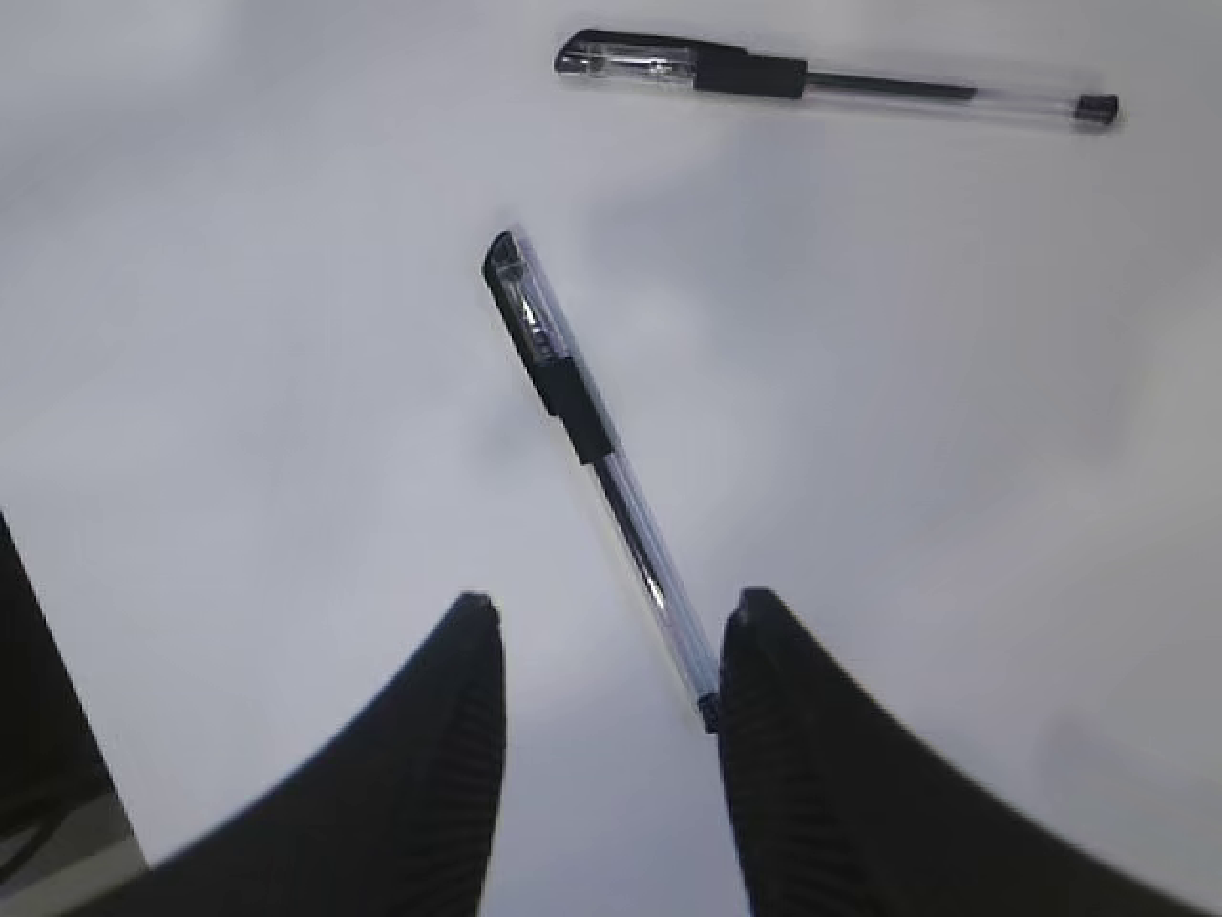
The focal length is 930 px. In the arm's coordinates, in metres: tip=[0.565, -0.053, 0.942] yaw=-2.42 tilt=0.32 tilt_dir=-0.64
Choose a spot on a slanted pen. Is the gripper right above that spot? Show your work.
Slanted pen: at (596, 449)
Where the gripper would land: (633, 454)
Offset right in the image ≈ -0.010 m
Offset up in the image ≈ 0.002 m
Image right, in the arm's axes = (cos(yaw), sin(yaw)) = (cos(-2.42), sin(-2.42)) = (-0.751, -0.661)
Image up, in the arm's axes = (-sin(yaw), cos(yaw)) = (0.661, -0.751)
Move = offset right * image right + offset up * image up = -0.010 * (-0.751, -0.661) + 0.002 * (0.661, -0.751) = (0.009, 0.005) m
Goal = tip + move = (0.565, -0.053) + (0.009, 0.005) = (0.574, -0.048) m
Distance to move = sqrt(0.009^2 + 0.005^2) = 0.010 m
Lined up (within 0.02 m)? 0.010 < 0.02, so yes
